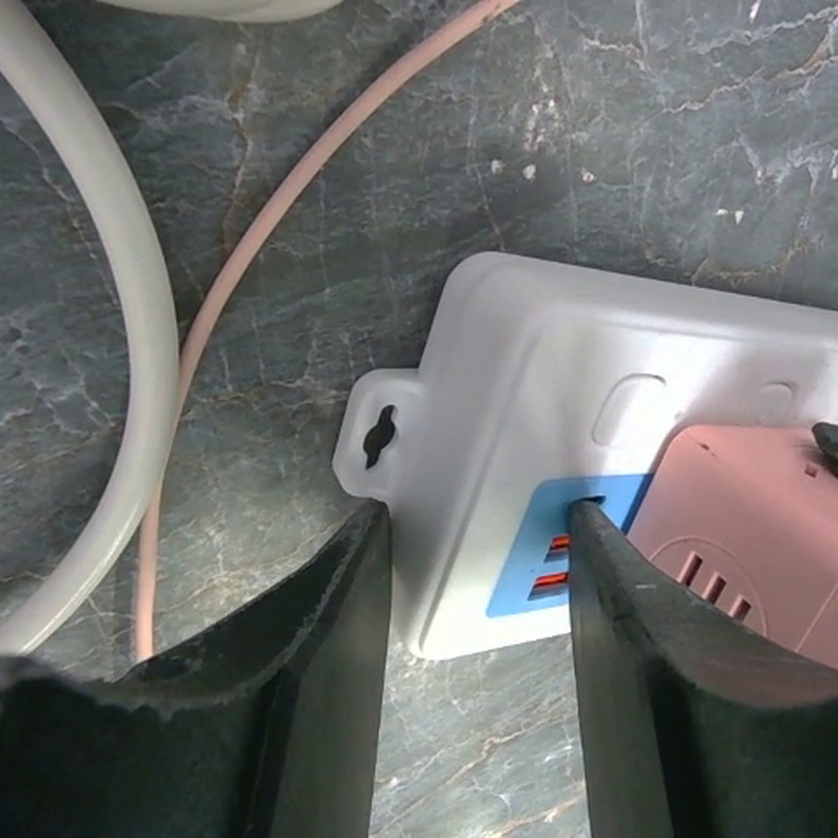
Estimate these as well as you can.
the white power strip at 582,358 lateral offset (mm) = right 18
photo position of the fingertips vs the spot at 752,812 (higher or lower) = higher
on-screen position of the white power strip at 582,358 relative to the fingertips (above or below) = above
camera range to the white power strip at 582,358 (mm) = 131
